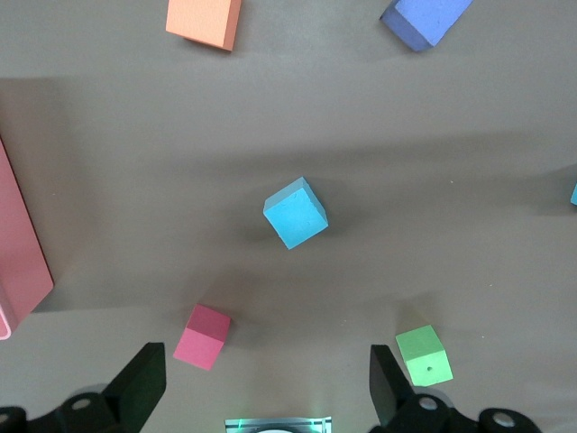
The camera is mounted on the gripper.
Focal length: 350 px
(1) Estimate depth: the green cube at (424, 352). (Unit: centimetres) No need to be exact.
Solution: 52
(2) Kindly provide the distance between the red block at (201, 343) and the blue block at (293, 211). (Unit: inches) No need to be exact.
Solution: 9
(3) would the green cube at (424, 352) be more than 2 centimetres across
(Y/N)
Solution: Y
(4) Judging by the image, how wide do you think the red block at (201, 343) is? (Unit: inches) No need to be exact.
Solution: 2
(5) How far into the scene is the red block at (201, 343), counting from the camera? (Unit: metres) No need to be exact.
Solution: 0.50
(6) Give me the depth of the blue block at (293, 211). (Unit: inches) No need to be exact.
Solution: 17
